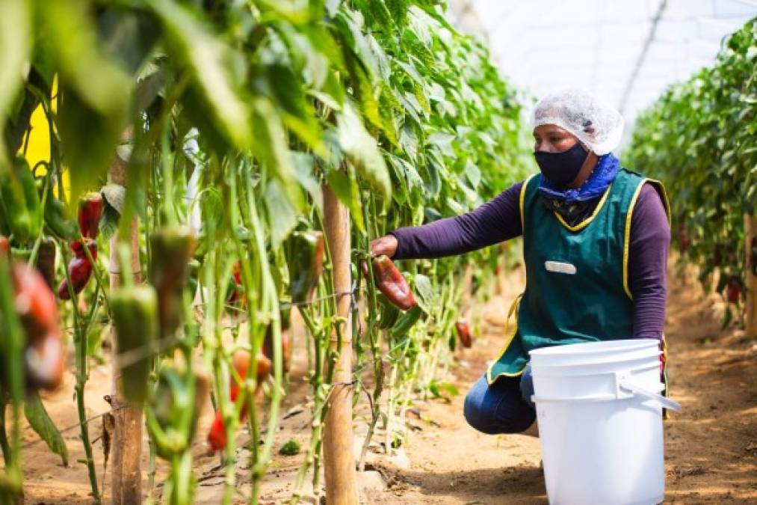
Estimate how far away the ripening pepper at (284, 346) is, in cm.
158.8
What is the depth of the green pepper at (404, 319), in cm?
228.9
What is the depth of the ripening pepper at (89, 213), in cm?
203.9
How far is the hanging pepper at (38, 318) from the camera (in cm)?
98.1
